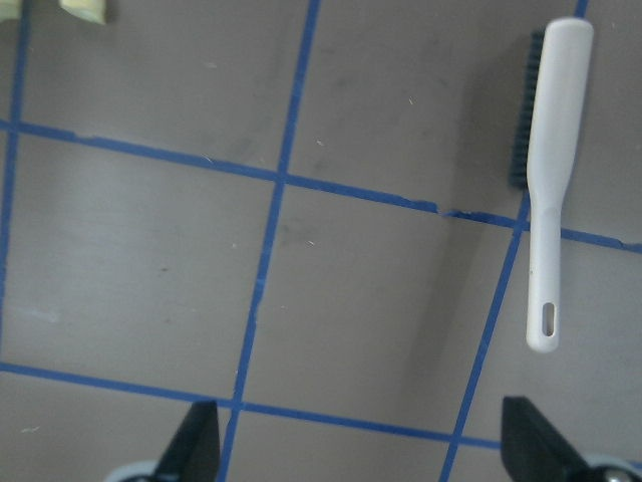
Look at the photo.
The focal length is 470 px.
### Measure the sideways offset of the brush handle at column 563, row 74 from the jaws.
182 millimeters right

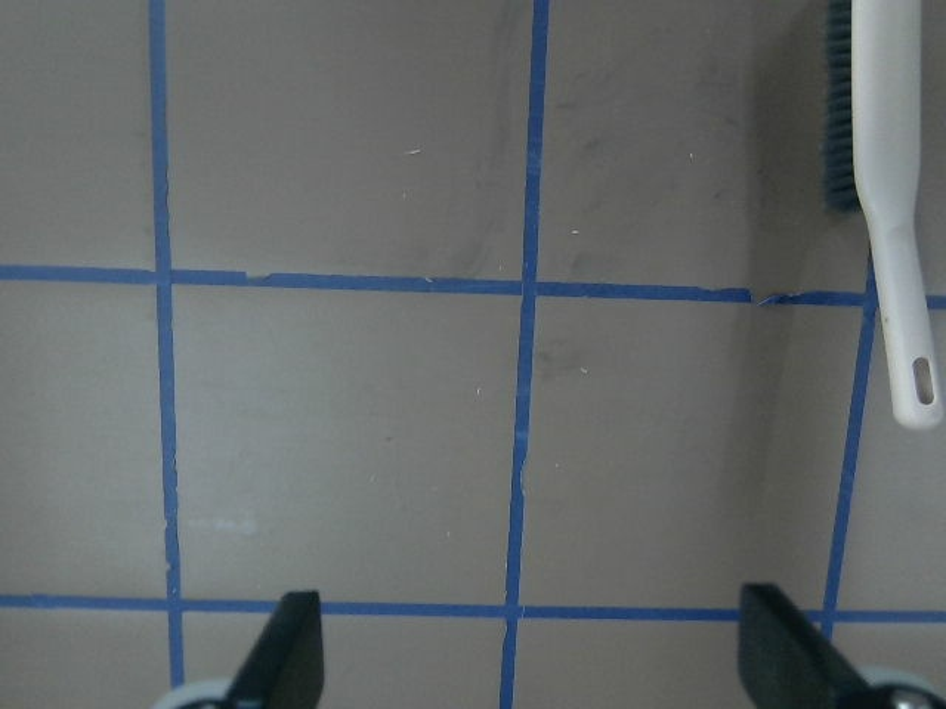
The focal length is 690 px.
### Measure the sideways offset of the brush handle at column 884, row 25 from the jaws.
221 millimeters right

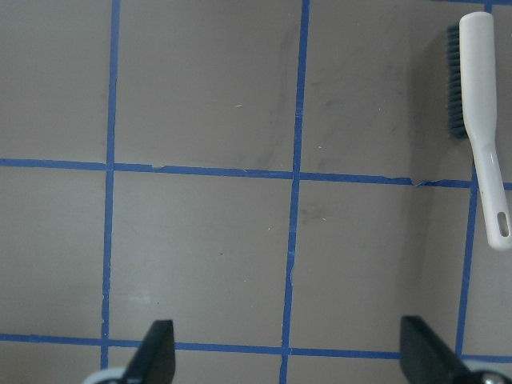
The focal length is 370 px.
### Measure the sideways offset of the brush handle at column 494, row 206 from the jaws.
251 millimeters right

